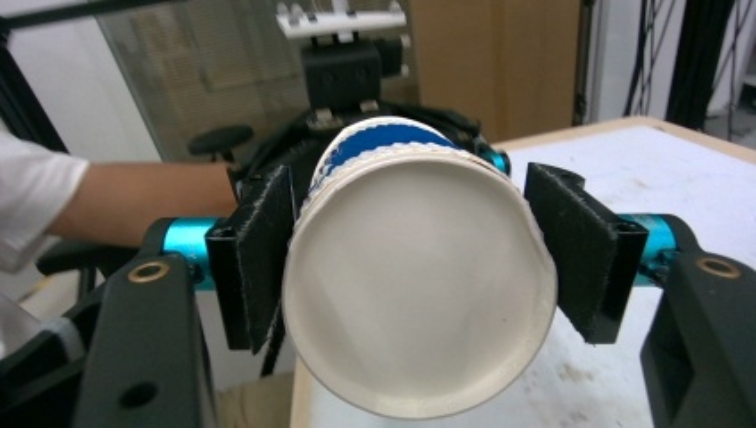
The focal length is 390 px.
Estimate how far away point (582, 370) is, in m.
0.251
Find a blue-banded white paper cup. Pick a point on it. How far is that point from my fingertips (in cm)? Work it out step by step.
Where the fingertips would meet: at (409, 235), depth ~ 11.2 cm
Blue-banded white paper cup: at (421, 273), depth ~ 8.5 cm
Ahead = object depth - fingertip depth = 8.5 - 11.2 = -2.7 cm
Right of the fingertips ~ 0.1 cm
Down from the fingertips ~ 0.7 cm
Distance = sqrt(ahead**2 + right**2 + down**2) = sqrt((-2.7)**2 + 0.1**2 + 0.7**2) = 2.8 cm
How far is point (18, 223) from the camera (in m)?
0.368
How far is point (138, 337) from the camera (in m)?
0.053
